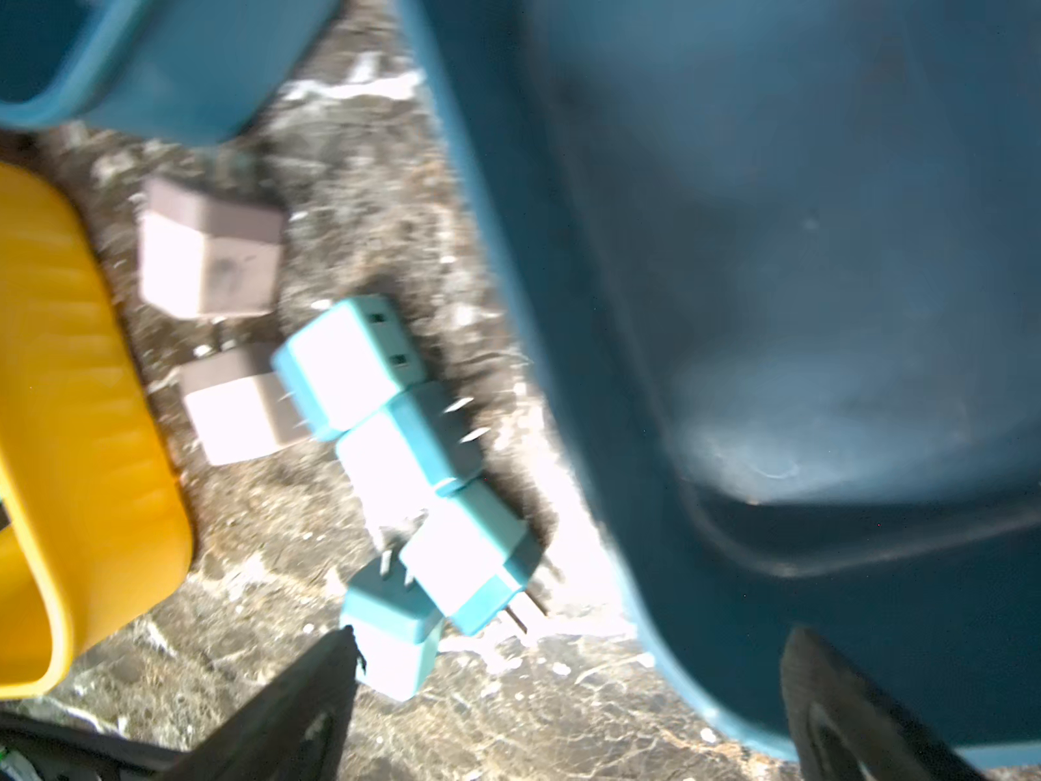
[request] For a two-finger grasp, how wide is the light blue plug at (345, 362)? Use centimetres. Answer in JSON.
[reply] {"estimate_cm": 5.2}
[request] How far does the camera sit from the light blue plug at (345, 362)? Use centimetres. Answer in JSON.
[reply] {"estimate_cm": 17.1}
